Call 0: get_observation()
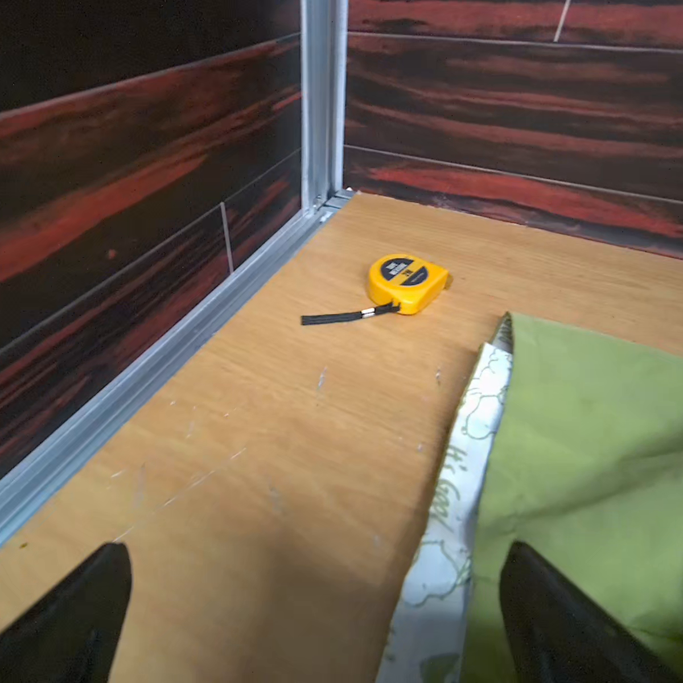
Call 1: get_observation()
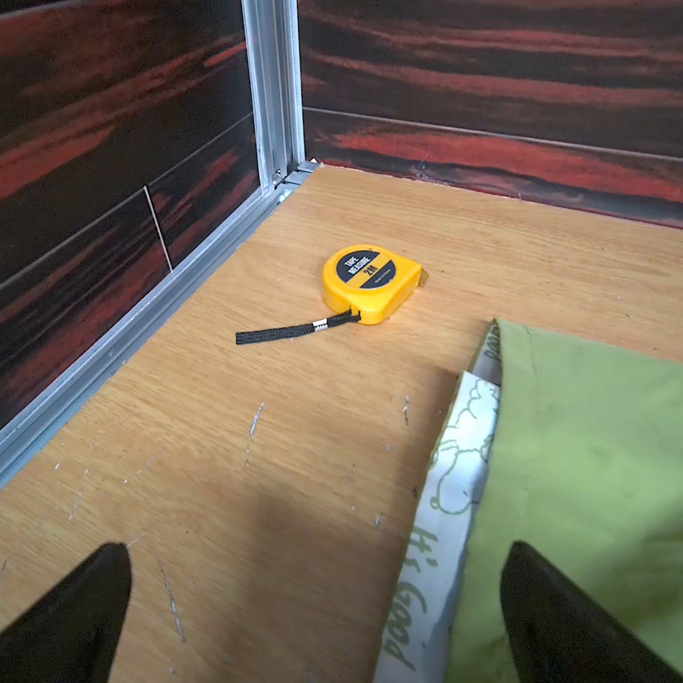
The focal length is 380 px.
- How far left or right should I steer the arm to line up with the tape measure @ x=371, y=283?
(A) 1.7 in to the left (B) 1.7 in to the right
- (B) 1.7 in to the right
